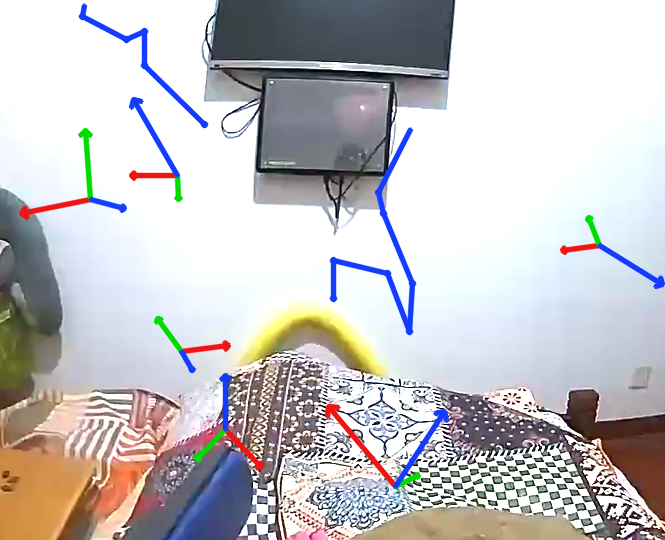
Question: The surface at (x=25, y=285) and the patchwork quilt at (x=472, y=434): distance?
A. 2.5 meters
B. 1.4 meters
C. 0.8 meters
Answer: B

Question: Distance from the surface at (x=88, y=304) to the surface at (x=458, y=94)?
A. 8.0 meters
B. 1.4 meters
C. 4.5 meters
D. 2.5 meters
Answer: B

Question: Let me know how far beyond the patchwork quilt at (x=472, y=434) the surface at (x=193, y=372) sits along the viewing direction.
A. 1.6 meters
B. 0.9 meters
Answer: B

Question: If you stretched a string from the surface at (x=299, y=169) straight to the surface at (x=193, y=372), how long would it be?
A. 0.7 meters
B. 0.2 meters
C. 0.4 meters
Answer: A

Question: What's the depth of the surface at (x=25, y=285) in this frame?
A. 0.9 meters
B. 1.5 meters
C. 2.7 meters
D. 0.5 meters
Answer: B

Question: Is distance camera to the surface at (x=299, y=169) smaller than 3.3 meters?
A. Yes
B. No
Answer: A

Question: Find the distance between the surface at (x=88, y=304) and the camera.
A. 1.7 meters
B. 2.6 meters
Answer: A

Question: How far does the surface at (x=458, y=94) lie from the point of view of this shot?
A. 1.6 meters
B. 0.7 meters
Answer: A

